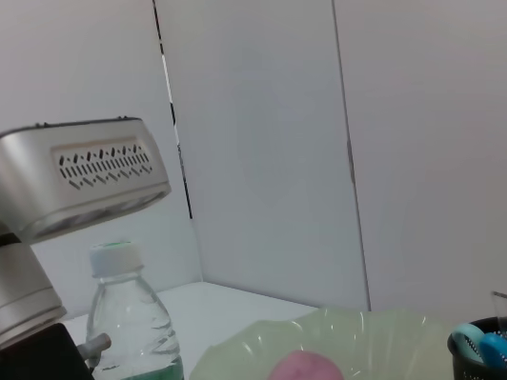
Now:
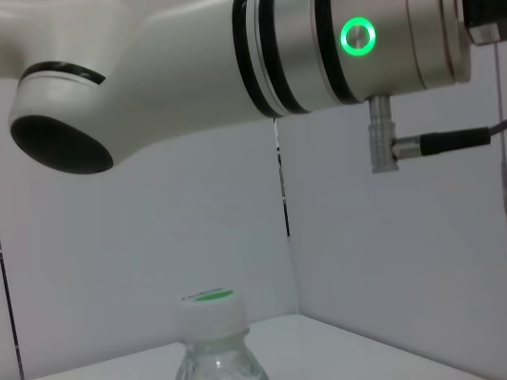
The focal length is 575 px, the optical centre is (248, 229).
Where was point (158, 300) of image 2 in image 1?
[73, 275]
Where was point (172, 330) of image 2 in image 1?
[87, 301]
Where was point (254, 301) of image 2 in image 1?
[162, 271]
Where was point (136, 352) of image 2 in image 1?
hidden
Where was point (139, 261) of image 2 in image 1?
[53, 240]
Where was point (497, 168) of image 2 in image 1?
[344, 147]
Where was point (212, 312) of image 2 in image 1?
[115, 254]
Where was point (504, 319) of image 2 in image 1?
[355, 265]
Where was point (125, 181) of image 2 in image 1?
hidden
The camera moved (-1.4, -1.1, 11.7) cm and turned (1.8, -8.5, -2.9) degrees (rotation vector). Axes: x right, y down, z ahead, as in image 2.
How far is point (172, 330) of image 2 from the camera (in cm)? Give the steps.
Same point in image 1: (87, 301)
Lens distortion: small
Without the rotation = (87, 301) rotated by (-1.8, 8.5, 2.9) degrees = (172, 311)
Shift in y = 311 − 330 = -19 px
Pixels from centre = 311 − 229 = 82 px
Depth = (focal length × move down − pixels from centre × move ahead) / shift = (575 × (-1.1) − 82 × 11.7) / (-19) = (-632.5 − 959.4) / (-19) = -1591.9 / (-19) = 83.8 cm
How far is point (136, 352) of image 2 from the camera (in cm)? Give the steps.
Same point in image 1: hidden, so can't triangulate
Depth ≈ 81.4 cm
